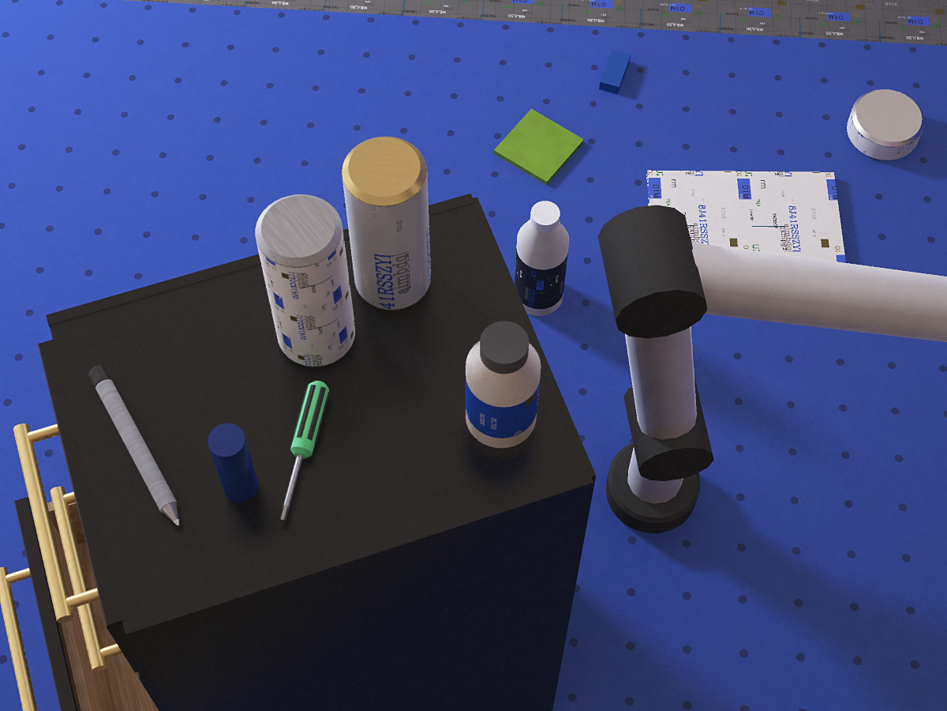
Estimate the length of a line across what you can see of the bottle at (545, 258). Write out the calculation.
Real size ≈ 5.3 cm
Edges: (516, 256), (566, 260)
Size in the image = √((566 - 516)² + (260 - 256)²) = 50 px
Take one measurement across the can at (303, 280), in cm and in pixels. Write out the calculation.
Real size ≈ 5.1 cm
Edges: (267, 288), (347, 272)
Size in the image = √((347 - 267)² + (288 - 272)²) = 82 px
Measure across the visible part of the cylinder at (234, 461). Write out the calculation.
Real size ≈ 2.2 cm
Edges: (216, 468), (250, 457)
Size in the image = √((250 - 216)² + (468 - 457)²) = 36 px
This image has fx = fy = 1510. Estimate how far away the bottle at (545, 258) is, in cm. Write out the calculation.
Distance from the camera = focal length × real size / size in the image = 1510 × 5.3 / 50 = 160.1 cm
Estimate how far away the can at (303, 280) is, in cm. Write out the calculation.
Distance from the camera = focal length × real size / size in the image = 1510 × 5.1 / 82 = 93.9 cm
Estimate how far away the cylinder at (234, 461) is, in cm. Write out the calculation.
Distance from the camera = focal length × real size / size in the image = 1510 × 2.2 / 36 = 92.3 cm
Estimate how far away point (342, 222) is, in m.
1.740
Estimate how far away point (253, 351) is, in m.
1.029
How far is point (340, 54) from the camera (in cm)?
186.0
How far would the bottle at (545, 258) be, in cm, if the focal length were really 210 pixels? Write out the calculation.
Distance from the camera = focal length × real size / size in the image = 210 × 5.3 / 50 = 22.3 cm
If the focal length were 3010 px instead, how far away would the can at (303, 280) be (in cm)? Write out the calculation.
Distance from the camera = focal length × real size / size in the image = 3010 × 5.1 / 82 = 187.2 cm
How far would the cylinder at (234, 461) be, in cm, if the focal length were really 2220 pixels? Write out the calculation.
Distance from the camera = focal length × real size / size in the image = 2220 × 2.2 / 36 = 135.7 cm
